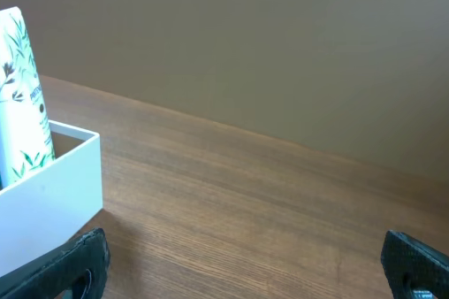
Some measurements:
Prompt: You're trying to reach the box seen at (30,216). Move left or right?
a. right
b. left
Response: b

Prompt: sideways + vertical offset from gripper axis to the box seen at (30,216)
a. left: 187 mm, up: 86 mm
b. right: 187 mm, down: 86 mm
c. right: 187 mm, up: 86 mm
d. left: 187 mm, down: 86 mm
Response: d

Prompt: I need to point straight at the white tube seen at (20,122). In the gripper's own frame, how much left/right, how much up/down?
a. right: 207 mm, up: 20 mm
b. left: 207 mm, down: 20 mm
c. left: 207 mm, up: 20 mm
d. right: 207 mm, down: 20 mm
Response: b

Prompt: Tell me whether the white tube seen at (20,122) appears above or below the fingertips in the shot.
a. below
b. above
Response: b

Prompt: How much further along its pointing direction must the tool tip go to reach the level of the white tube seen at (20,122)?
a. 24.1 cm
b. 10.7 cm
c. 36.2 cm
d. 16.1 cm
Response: d

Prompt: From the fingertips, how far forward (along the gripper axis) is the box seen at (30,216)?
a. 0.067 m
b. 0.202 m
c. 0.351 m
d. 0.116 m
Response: d

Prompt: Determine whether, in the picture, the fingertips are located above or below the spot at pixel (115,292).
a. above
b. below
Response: a

